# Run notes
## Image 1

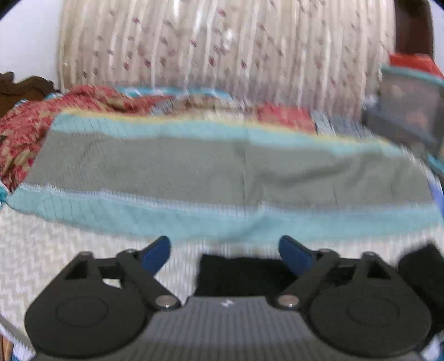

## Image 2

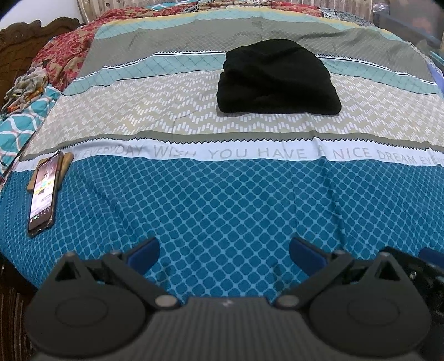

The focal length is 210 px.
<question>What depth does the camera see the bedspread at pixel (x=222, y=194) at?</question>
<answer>The bedspread at pixel (x=222, y=194) sits about 23.4 centimeters away.</answer>
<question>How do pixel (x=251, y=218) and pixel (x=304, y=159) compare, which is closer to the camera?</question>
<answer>Pixel (x=251, y=218) is nearer.</answer>
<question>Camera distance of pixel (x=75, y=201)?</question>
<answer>It's about 23.6 centimeters away.</answer>
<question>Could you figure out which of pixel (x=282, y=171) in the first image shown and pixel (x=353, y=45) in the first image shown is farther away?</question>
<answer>The more distant is pixel (x=353, y=45) in the first image shown.</answer>
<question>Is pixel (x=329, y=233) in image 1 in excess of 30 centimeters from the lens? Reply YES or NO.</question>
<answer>YES.</answer>
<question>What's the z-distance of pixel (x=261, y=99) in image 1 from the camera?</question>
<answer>Pixel (x=261, y=99) in image 1 sits about 108.9 centimeters away.</answer>
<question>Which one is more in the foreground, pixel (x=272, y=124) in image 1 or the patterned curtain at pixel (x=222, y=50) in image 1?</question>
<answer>That's pixel (x=272, y=124) in image 1.</answer>
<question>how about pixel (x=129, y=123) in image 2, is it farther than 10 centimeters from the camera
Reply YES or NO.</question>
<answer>YES.</answer>
